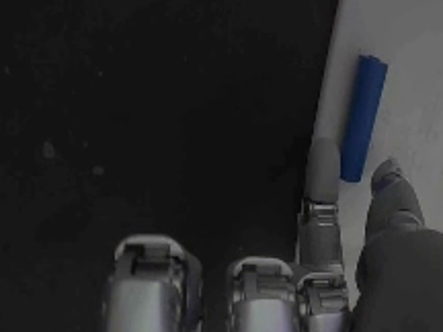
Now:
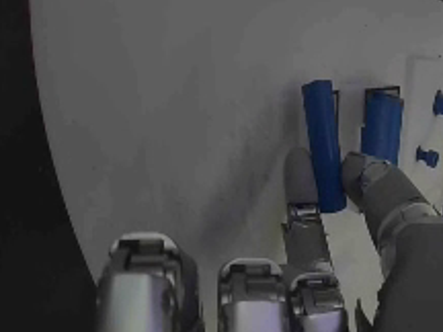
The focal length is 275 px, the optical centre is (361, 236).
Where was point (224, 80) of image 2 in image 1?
[440, 49]
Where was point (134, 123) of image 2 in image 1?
[387, 37]
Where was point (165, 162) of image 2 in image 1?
[393, 77]
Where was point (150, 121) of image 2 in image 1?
[396, 44]
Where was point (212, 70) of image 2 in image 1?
[437, 38]
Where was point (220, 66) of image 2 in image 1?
[441, 38]
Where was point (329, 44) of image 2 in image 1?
out of view
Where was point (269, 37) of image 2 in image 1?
out of view
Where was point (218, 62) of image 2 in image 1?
[441, 35]
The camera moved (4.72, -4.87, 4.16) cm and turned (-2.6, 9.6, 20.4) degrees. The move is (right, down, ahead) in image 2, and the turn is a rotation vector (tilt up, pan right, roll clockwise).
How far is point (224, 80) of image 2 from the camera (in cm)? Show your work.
Same point in image 1: (440, 49)
Lens distortion: too large to triangulate
Estimated depth ≈ 10.3 cm
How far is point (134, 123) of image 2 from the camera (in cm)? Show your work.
Same point in image 1: (387, 37)
Lens distortion: too large to triangulate
Estimated depth ≈ 7.8 cm
